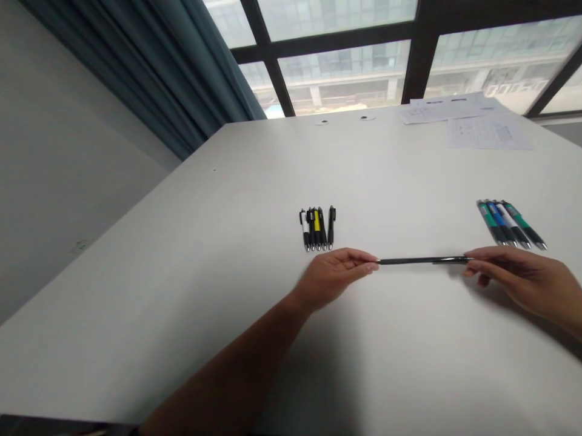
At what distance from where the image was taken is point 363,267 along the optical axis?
0.825ft

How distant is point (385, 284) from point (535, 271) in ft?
0.614

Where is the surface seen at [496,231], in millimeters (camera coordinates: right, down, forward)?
(369, 32, 268)

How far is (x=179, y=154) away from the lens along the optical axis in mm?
1447

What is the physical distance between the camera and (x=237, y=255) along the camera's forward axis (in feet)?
1.409

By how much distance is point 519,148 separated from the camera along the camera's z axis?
1.296 ft

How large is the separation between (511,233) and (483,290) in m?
0.160

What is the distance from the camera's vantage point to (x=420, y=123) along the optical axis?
601mm

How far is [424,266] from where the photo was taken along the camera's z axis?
0.899 feet

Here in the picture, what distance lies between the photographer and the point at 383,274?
0.293m

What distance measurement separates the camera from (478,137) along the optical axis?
46.7 cm

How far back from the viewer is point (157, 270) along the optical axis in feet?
1.443

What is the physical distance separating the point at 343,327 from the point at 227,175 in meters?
0.641

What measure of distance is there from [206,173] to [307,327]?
2.167ft

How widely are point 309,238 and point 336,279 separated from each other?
0.470ft

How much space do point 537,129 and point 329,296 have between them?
880 millimetres

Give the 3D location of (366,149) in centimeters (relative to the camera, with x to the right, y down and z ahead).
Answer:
(24.1, -29.0, 56.6)

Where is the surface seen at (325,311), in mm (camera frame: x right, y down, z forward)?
(55, 194, 290)
